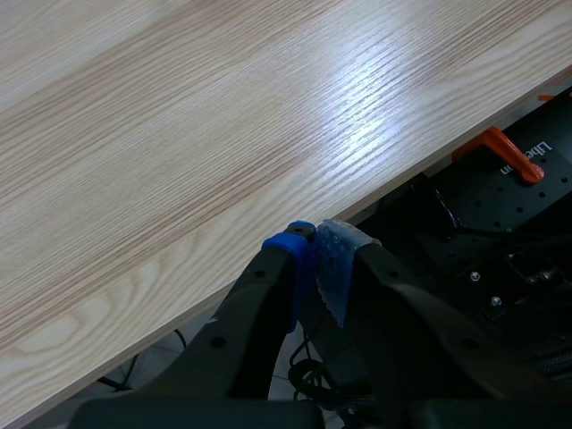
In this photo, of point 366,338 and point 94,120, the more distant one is point 94,120.
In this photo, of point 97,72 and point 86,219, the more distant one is point 97,72.
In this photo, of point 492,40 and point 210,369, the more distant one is point 492,40.
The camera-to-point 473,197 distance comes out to 0.392 meters.
